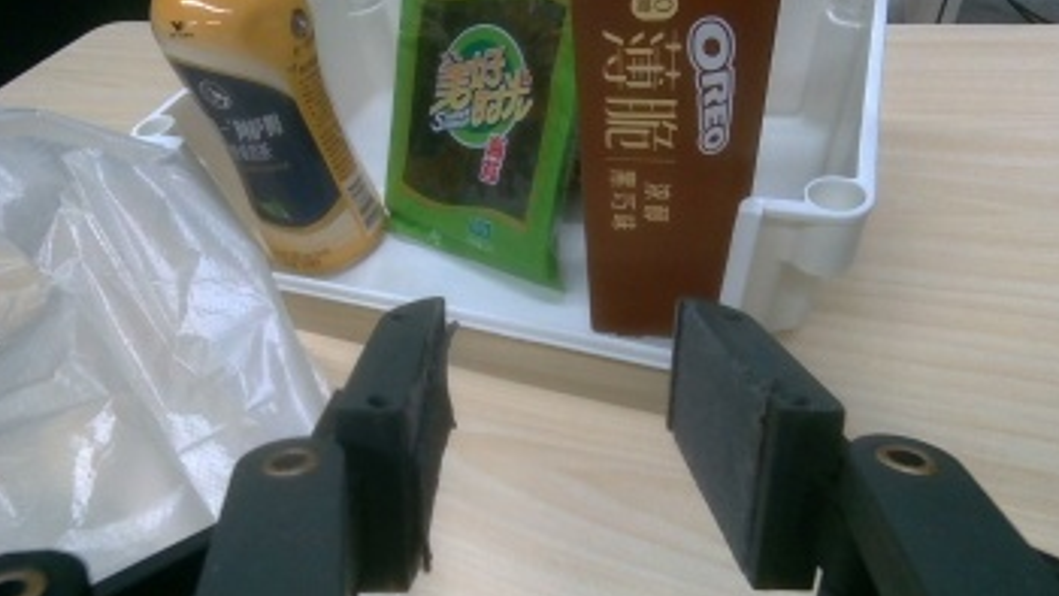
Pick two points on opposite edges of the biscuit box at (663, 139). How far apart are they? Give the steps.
True span ≈ 5.1 cm
Edge pixels: (582, 139), (757, 139)
Apparent span = 757 - 582 = 175 px
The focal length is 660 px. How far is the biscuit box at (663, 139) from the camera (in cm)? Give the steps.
Depth = focal length * true span / apparent span = 660 * 5.1 / 175 = 19.2 cm
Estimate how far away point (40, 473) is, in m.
0.262
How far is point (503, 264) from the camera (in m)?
0.295
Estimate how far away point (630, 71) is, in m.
0.185
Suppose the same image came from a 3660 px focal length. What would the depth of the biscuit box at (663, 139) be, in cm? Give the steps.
Depth = focal length * true span / apparent span = 3660 * 5.1 / 175 = 106.7 cm
